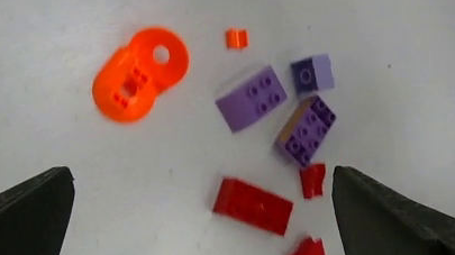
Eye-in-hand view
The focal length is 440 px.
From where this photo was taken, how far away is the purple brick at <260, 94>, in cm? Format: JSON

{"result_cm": 36.4}

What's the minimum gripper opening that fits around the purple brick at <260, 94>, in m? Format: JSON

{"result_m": 0.031}

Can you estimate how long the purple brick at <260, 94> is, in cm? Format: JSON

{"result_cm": 5.6}

